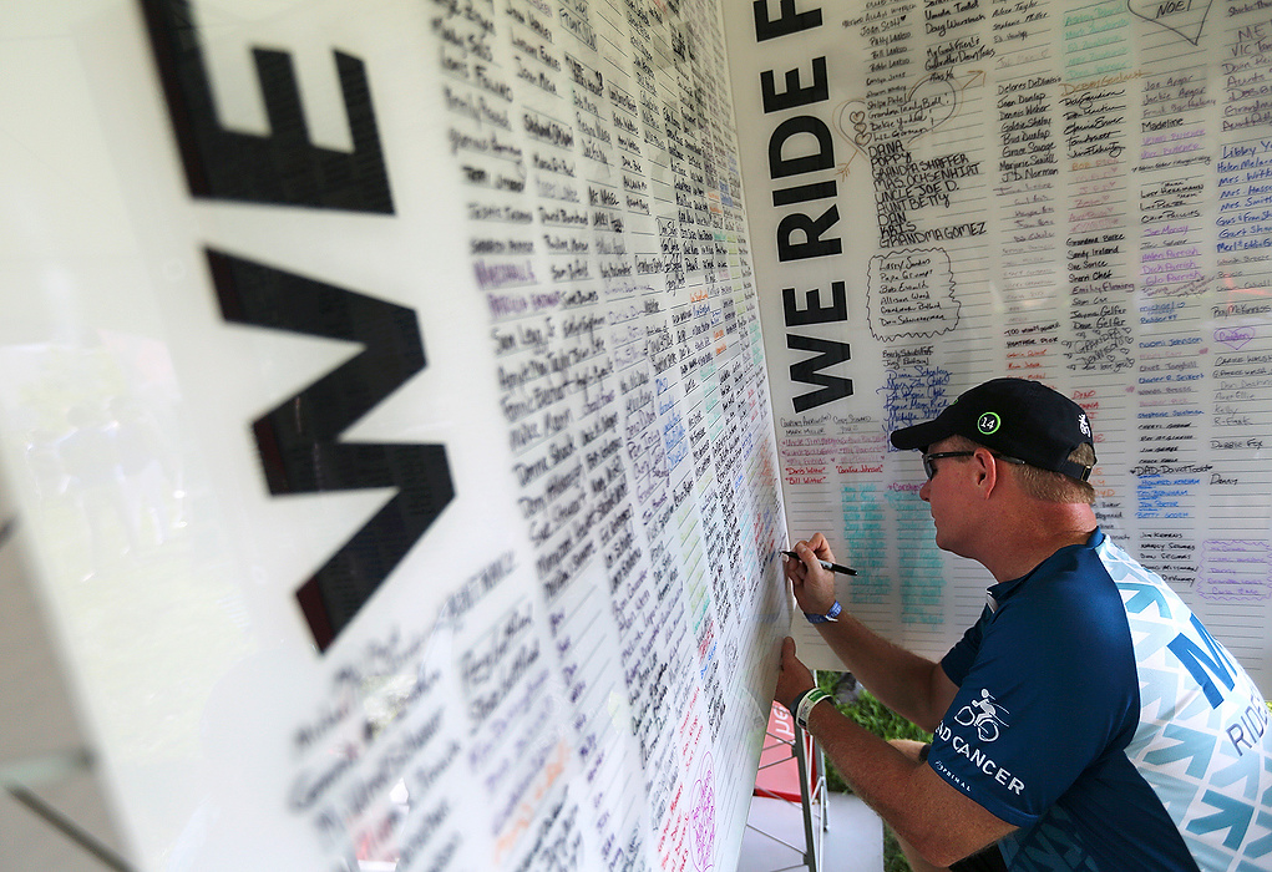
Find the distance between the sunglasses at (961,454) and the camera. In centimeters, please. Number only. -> 99.6
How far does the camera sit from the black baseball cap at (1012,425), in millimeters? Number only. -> 947
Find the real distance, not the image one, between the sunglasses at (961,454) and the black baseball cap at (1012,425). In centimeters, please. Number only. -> 7.5
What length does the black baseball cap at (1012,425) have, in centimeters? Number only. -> 24.5
